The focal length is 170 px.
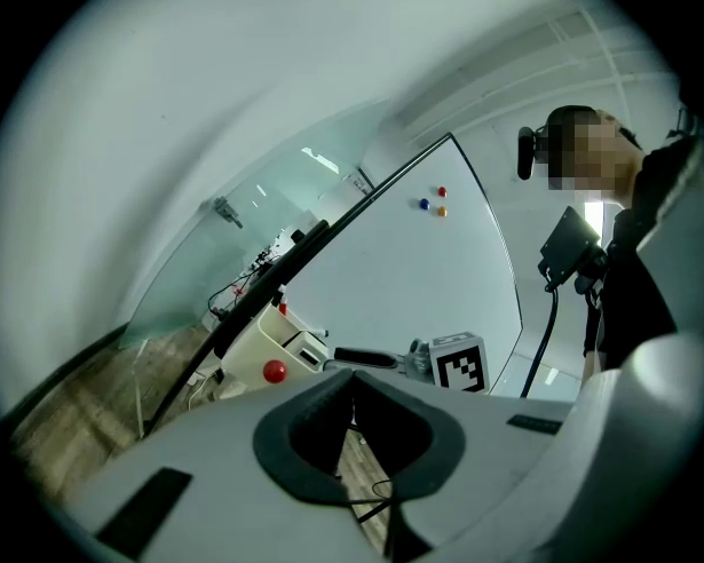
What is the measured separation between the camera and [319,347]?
23.7 centimetres

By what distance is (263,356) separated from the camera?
0.648ft

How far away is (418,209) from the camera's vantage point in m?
0.398

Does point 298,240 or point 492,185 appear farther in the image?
point 492,185

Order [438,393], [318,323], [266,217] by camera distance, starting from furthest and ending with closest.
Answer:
[266,217] > [318,323] > [438,393]

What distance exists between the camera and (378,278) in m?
0.369

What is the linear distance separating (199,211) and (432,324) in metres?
1.022

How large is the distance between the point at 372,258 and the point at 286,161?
3.025 ft

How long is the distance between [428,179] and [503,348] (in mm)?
878

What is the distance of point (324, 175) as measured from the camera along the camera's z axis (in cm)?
138.8

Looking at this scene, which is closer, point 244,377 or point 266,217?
point 244,377

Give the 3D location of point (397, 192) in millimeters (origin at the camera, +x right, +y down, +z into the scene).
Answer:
(107, -209, 373)

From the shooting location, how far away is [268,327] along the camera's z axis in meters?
0.238

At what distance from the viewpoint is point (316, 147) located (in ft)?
3.132

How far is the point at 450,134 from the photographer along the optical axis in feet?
1.421

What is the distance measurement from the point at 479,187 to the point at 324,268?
2.052 ft

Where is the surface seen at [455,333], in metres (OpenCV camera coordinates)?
(0.328, 0.166, 0.489)

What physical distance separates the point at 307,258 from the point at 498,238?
72.6 centimetres

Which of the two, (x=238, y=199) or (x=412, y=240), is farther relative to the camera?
(x=238, y=199)

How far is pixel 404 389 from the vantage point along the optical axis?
7.6 cm

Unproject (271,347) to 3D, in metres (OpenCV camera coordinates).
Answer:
(-0.102, 0.084, 0.201)

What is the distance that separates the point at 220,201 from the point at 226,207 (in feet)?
0.136

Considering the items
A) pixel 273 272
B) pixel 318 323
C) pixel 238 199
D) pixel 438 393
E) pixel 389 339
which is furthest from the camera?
pixel 238 199
